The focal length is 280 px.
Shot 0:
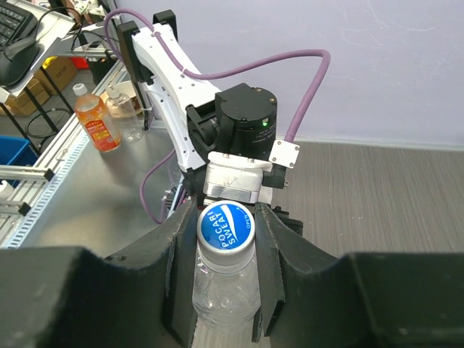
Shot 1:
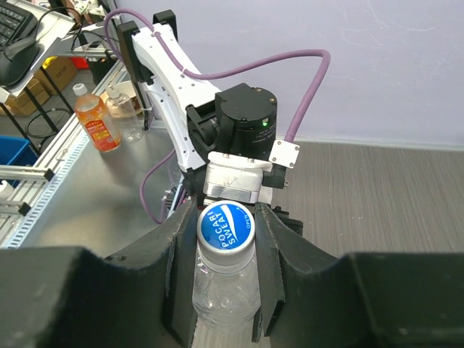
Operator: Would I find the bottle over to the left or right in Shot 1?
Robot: left
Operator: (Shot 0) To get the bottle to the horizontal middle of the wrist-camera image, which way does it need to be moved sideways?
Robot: right
